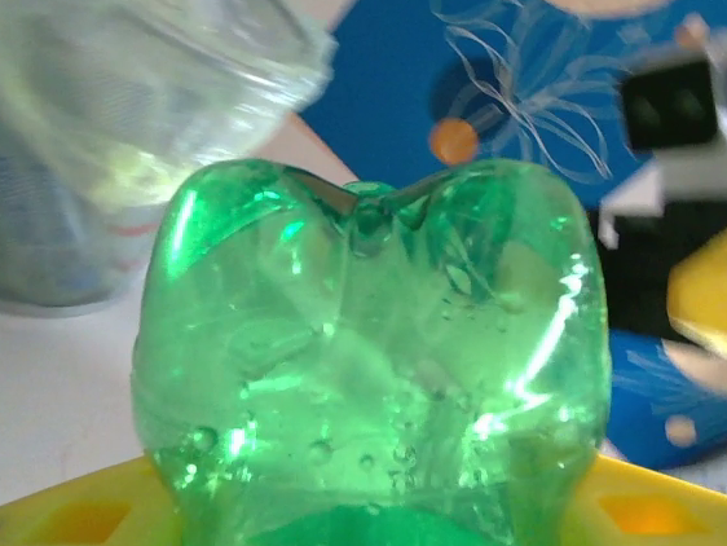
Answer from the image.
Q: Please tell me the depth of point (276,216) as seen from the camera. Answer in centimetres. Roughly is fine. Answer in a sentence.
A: Relative to the camera, point (276,216) sits at a depth of 7cm.
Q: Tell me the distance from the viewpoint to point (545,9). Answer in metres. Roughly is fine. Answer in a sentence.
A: Relative to the camera, point (545,9) sits at a depth of 0.60m.
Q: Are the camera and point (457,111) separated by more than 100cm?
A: no
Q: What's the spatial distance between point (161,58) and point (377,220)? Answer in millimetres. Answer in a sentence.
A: The distance separating point (161,58) and point (377,220) is roughly 245mm.
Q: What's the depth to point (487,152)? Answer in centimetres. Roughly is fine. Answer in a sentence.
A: Point (487,152) lies at roughly 67cm from the camera.
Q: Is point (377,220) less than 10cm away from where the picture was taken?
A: yes
